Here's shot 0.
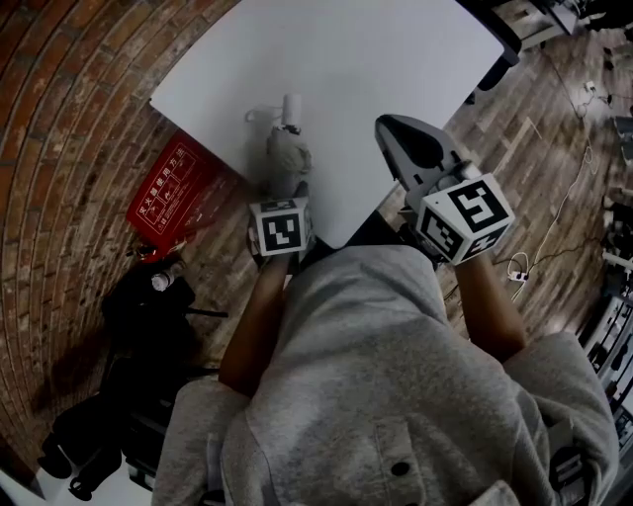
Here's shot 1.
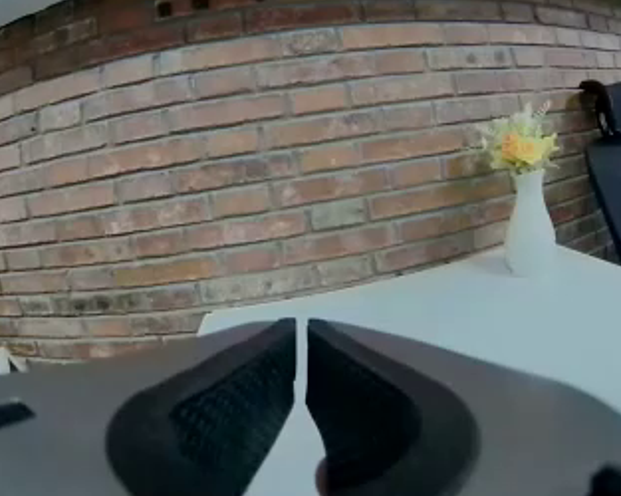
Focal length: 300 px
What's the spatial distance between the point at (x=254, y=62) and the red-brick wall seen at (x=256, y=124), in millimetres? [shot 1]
122 mm.
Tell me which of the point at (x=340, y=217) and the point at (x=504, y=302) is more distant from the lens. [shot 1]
The point at (x=340, y=217).
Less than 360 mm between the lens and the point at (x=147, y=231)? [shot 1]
No.
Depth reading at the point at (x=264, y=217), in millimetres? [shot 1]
583 mm.
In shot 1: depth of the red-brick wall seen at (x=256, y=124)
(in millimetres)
527 mm.
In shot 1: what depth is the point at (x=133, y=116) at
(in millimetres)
491 mm.
